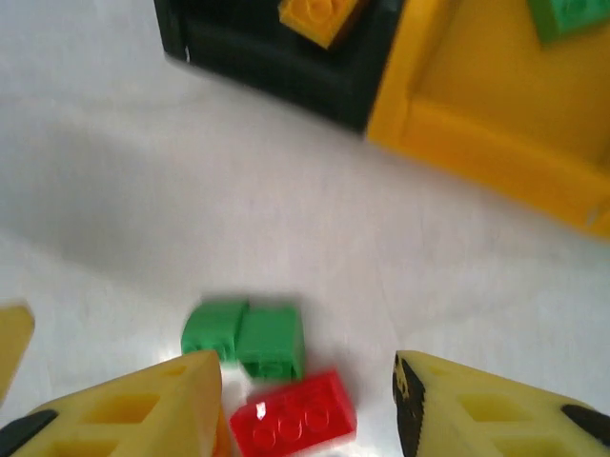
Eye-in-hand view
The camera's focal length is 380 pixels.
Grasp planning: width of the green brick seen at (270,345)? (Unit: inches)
1.4 in, roughly.

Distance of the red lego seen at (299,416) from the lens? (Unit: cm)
It's roughly 19.9 cm from the lens.

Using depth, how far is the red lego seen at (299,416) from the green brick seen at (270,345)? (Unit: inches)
It's about 1.6 in.

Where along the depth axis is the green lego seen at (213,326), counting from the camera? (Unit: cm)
About 20.7 cm.

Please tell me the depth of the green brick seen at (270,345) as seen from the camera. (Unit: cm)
Looks like 20.1 cm.

